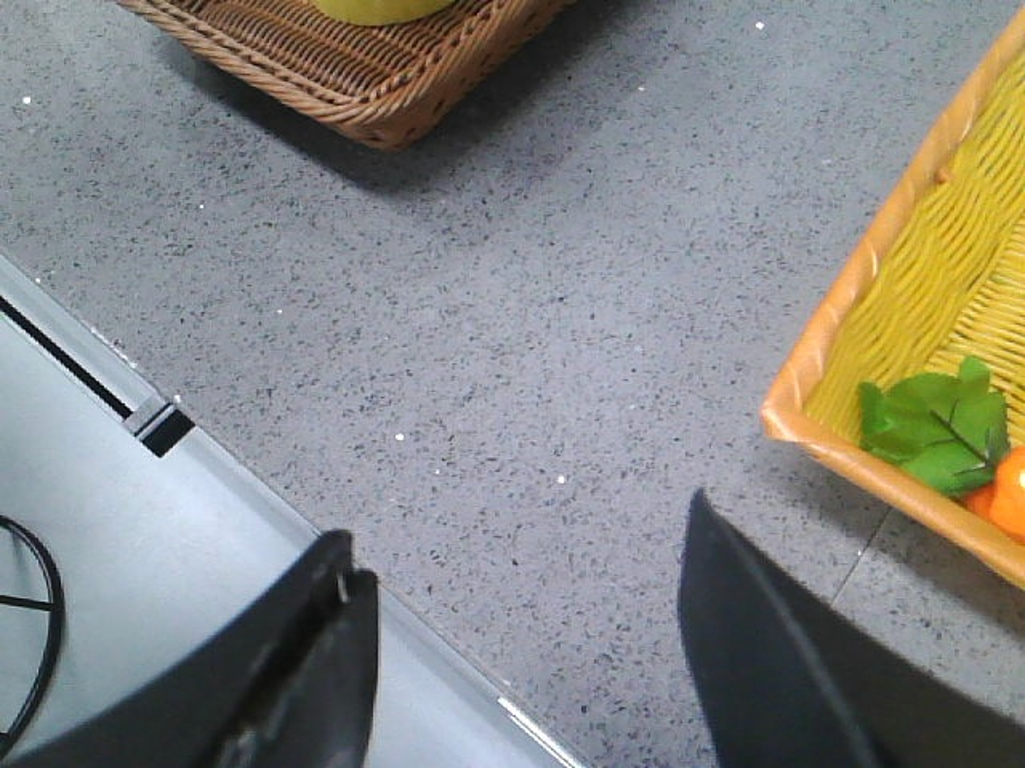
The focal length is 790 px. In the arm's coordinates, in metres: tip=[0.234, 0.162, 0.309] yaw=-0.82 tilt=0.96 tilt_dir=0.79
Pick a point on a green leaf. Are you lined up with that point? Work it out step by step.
Green leaf: at (939, 424)
Spot straight below the gripper: below the image
Error right in the image ~ 0.137 m
Error up in the image ~ 0.097 m
Image right, in the arm's axes = (cos(yaw), sin(yaw)) = (cos(-0.82), sin(-0.82)) = (0.682, -0.731)
Image up, in the arm's axes = (-sin(yaw), cos(yaw)) = (0.731, 0.682)
Move = error right * image right + error up * image up = 0.137 * (0.682, -0.731) + 0.097 * (0.731, 0.682) = (0.164, -0.034) m
Goal = tip + move = (0.234, 0.162) + (0.164, -0.034) = (0.398, 0.128) m
Length of the move = sqrt(0.164**2 + (-0.034)**2) = 0.167 m
Lined up (within 0.02 m)? 0.167 >= 0.02, so no
